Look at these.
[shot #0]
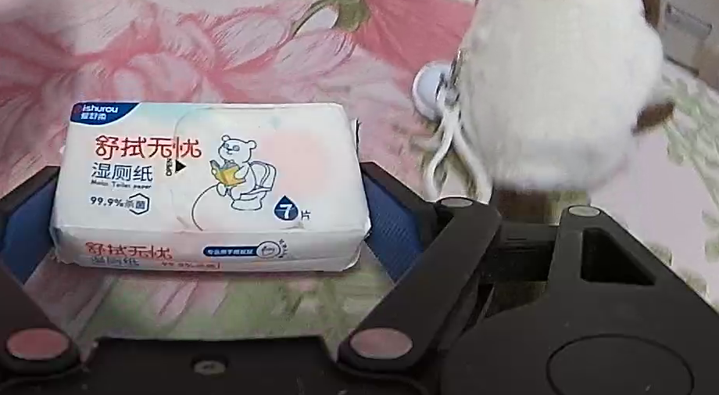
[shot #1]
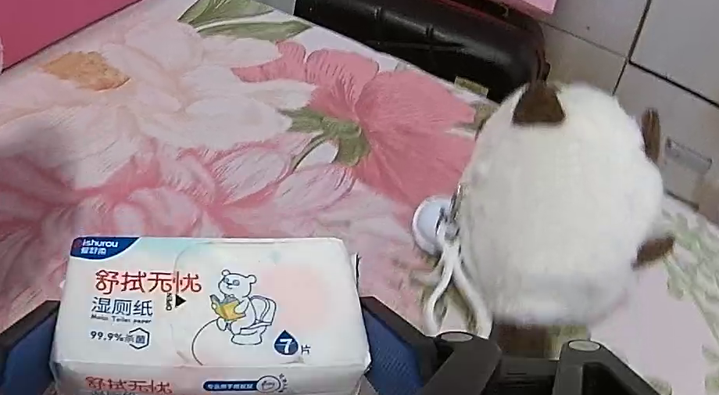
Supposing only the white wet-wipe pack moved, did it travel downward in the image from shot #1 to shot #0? no
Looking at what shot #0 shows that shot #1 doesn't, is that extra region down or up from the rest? down
